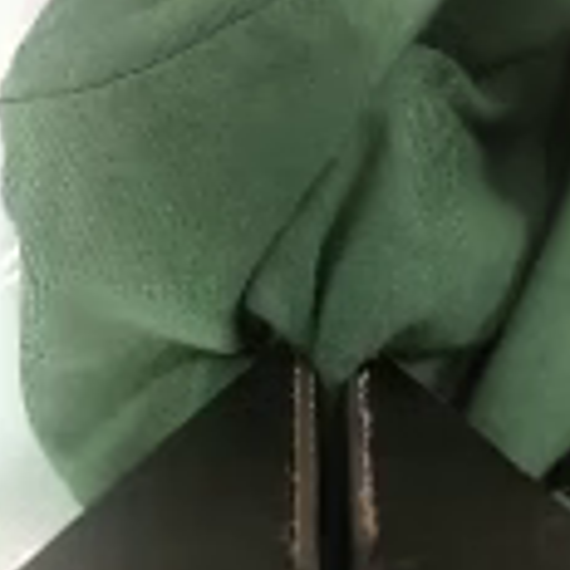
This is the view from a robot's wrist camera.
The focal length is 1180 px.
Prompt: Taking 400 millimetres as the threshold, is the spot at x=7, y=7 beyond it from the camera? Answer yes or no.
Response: No

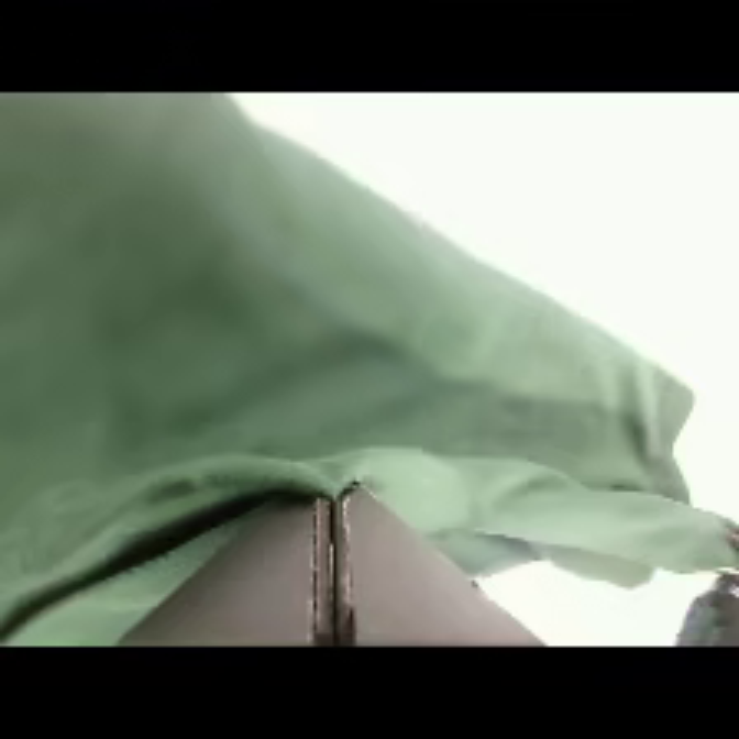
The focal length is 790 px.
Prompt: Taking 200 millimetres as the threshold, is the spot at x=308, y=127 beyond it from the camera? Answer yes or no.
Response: Yes

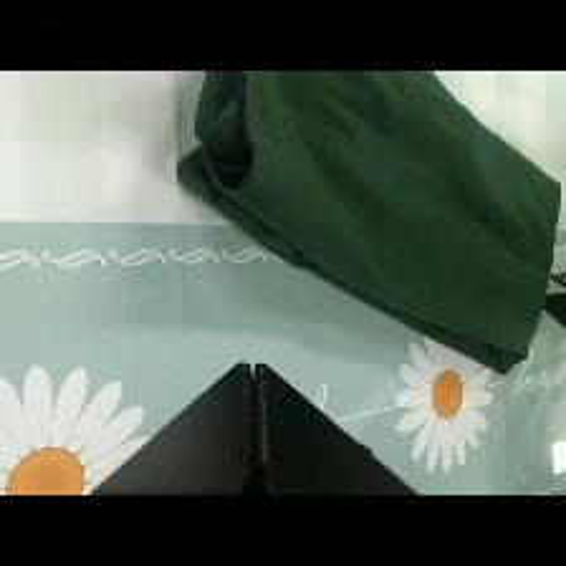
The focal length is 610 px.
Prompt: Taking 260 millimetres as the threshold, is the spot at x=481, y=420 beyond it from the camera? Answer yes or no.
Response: Yes

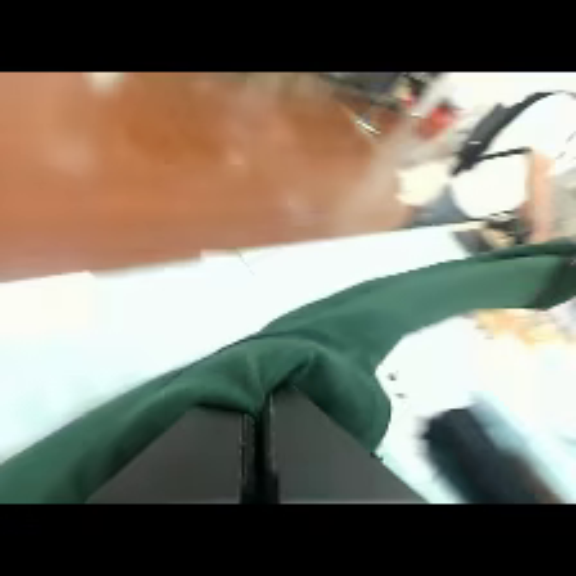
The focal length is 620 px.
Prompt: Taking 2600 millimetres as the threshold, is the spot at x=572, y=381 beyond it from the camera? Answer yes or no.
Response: No

